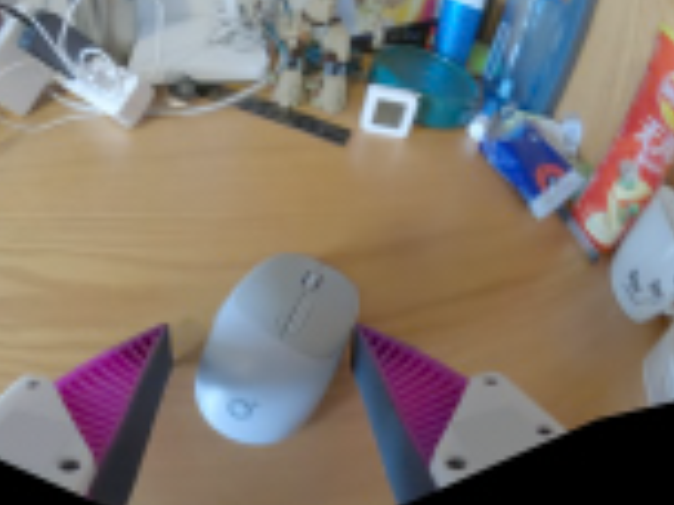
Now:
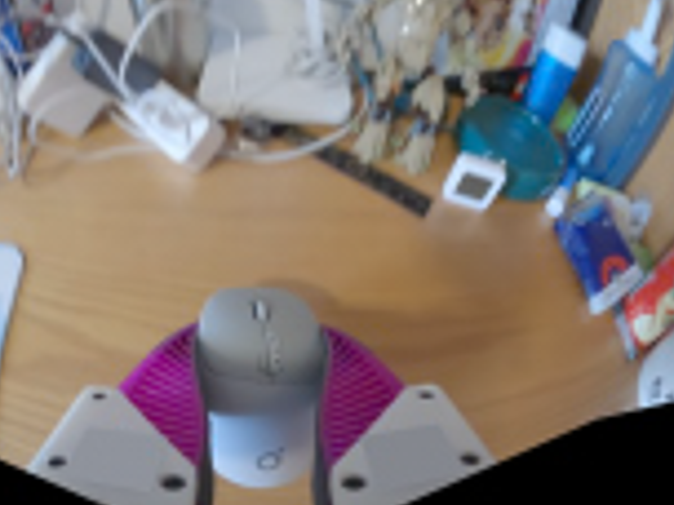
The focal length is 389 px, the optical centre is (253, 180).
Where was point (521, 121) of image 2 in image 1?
[434, 64]
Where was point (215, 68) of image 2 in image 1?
[142, 48]
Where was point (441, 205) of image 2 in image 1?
[361, 136]
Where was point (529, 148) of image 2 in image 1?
[444, 83]
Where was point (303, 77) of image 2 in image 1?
[223, 44]
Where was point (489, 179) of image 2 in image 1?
[402, 103]
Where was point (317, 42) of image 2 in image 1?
[232, 12]
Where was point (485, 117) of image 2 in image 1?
[396, 61]
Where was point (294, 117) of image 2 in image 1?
[216, 77]
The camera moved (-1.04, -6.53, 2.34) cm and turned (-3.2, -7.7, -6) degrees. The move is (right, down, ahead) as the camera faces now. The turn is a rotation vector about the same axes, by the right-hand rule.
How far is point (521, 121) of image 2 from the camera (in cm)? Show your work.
Match in image 1: (434, 64)
Lens distortion: too large to triangulate
Estimated depth ≈ 32.1 cm
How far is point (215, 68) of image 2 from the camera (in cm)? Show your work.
Match in image 1: (142, 48)
Lens distortion: too large to triangulate
Estimated depth ≈ 37.0 cm
